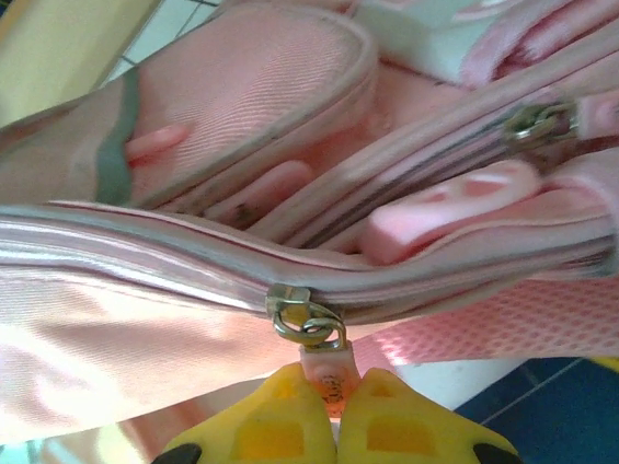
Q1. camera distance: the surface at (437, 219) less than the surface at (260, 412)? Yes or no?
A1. No.

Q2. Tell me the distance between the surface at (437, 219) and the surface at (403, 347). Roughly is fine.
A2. Straight-line distance, the surface at (437, 219) to the surface at (403, 347): 51 mm.

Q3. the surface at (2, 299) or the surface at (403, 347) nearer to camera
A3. Between the surface at (403, 347) and the surface at (2, 299), the nearer to the camera turns out to be the surface at (2, 299).

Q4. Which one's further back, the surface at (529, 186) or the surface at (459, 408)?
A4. Of the surface at (529, 186) and the surface at (459, 408), the camera is farther from the surface at (459, 408).

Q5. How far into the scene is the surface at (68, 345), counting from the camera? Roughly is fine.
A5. The image puts the surface at (68, 345) at a depth of 114 mm.

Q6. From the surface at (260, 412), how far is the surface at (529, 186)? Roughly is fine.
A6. The distance of the surface at (260, 412) from the surface at (529, 186) is about 78 mm.

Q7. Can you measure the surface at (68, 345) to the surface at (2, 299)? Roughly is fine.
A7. The Euclidean distance from the surface at (68, 345) to the surface at (2, 299) measures 19 mm.

